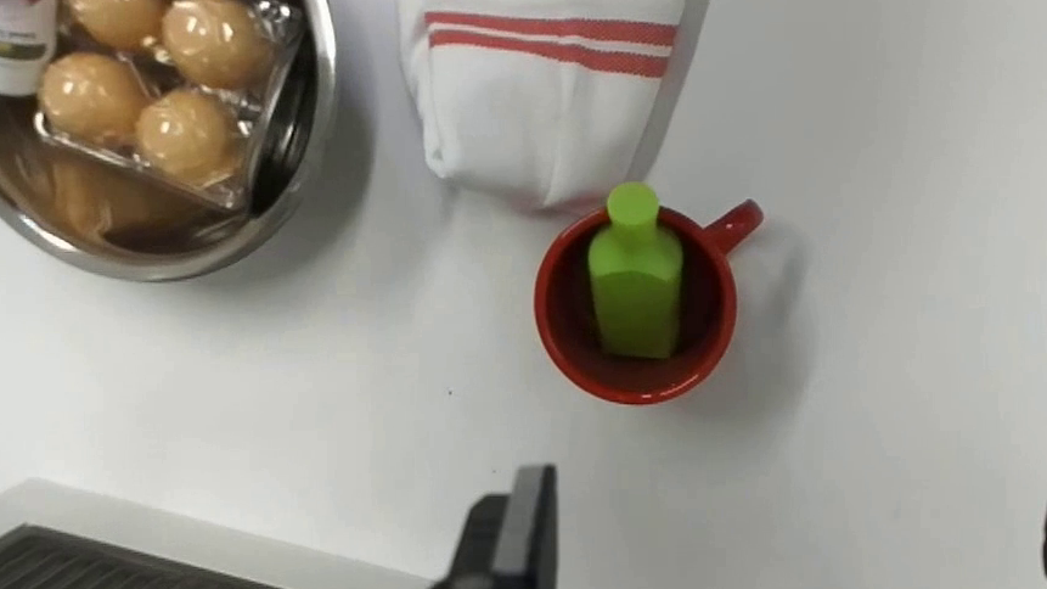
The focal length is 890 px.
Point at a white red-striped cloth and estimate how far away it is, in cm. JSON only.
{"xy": [544, 110], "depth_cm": 41.8}
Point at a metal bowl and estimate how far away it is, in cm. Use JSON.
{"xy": [319, 146], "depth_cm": 41.4}
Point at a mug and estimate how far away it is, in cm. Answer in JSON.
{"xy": [629, 382], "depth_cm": 42.7}
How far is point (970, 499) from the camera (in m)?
0.49
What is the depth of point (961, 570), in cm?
50.3
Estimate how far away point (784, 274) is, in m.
0.47
